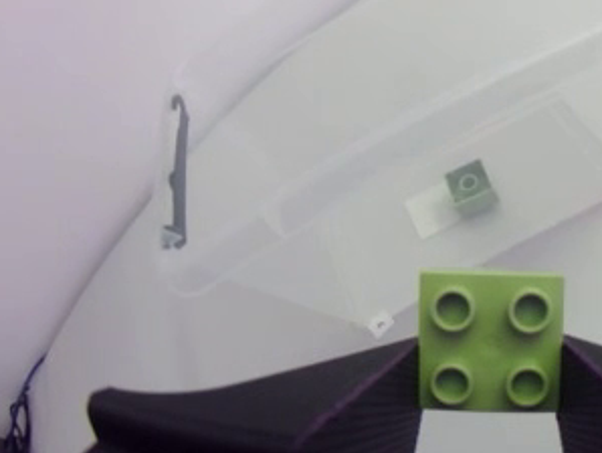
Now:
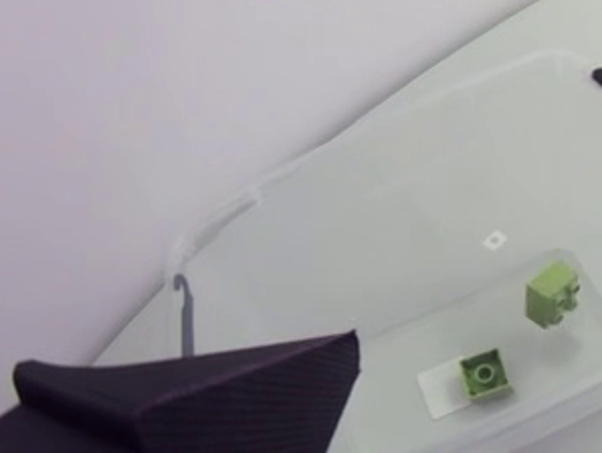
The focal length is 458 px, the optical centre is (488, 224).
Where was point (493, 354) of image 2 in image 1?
[477, 164]
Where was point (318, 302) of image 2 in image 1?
[307, 127]
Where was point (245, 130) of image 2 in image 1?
[238, 21]
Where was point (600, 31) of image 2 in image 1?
out of view
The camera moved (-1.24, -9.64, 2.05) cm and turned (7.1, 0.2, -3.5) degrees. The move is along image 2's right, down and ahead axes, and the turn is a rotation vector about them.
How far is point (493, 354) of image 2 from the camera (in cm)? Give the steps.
Match in image 1: (477, 164)
Lens distortion: small
Corrected for the turn = (477, 164) rotated by (-7.1, -0.2, 3.5) degrees = (477, 220)
Shift in y = 220 - 354 = -134 px
Pixels from centre = 220 - 224 = -4 px
Depth = (focal length · move down - pixels from centre · move ahead) / shift = (458 · (-9.64) - (-4) · 2.05) / (-134) = (-4415.12 - (-8.2)) / (-134) = -4406.92 / (-134) = 32.9 cm
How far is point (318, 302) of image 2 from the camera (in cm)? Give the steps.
Match in image 1: (307, 127)
Lens distortion: too large to triangulate
Depth by eye ≈ 30.7 cm
